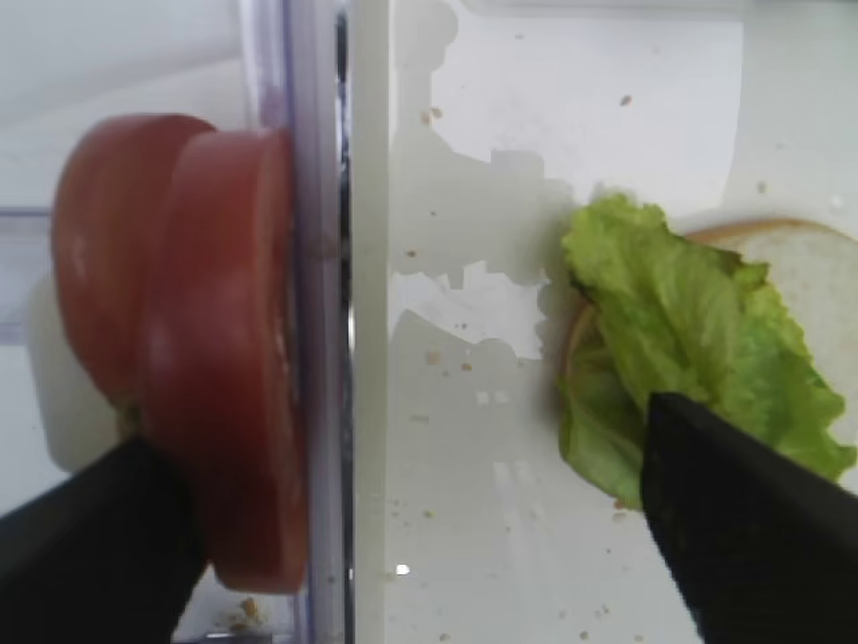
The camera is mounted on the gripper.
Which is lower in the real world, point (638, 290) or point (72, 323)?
Point (638, 290)
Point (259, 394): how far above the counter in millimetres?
75 millimeters
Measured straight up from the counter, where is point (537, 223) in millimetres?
0 millimeters
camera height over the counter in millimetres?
160 millimeters
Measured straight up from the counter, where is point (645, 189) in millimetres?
0 millimeters
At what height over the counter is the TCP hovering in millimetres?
56 millimeters
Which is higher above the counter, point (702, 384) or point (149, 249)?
Point (149, 249)
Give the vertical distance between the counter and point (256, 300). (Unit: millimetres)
72 millimeters
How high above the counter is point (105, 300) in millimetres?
68 millimeters
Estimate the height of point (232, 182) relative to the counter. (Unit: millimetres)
59 millimeters
